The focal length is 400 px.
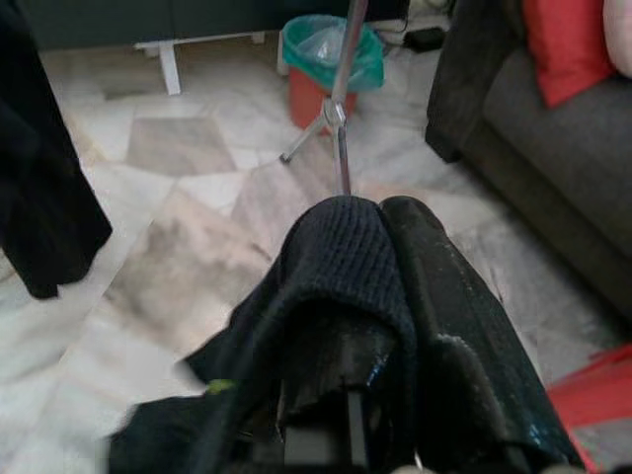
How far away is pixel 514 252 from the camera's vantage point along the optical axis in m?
1.05

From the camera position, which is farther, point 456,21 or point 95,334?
point 456,21

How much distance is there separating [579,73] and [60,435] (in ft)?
3.88

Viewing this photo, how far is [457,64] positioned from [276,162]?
0.56m

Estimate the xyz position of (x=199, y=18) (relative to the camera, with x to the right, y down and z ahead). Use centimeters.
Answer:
(-30.3, -55.9, 104.5)

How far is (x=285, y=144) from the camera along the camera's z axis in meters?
1.18

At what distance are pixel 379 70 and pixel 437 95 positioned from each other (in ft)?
0.68

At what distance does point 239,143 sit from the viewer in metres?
1.16

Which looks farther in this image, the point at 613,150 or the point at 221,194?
the point at 221,194

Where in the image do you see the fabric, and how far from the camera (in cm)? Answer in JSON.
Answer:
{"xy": [341, 257], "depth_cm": 6.2}

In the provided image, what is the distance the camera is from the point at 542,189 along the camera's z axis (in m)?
0.95

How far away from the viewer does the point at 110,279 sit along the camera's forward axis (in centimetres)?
85.5

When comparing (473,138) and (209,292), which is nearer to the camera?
(209,292)

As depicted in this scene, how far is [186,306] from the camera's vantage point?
84.3 cm

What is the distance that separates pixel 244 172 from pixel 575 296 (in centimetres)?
91.0

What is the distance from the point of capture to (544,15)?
2.610 feet

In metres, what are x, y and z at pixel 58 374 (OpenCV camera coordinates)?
(-0.473, 0.264, 0.732)

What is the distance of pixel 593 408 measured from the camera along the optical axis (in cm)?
60.7
